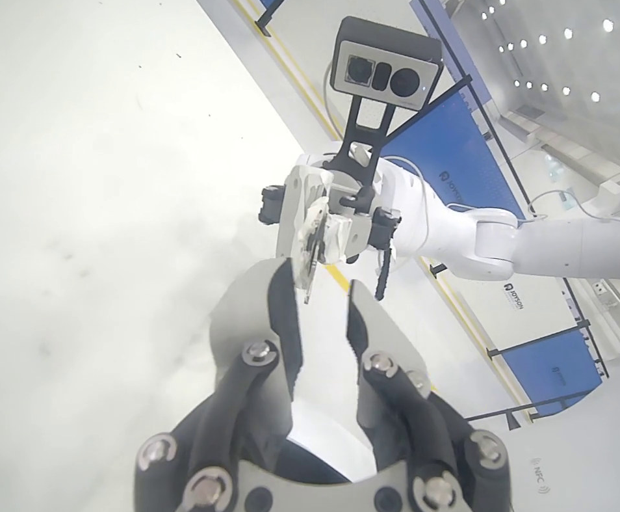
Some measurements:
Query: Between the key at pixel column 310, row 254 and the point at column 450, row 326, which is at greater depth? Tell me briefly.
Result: The point at column 450, row 326, I'd say.
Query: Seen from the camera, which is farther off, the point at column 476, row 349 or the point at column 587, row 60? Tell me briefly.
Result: The point at column 587, row 60 is deeper.
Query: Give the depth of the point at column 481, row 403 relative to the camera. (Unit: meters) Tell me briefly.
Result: Approximately 2.91 m.
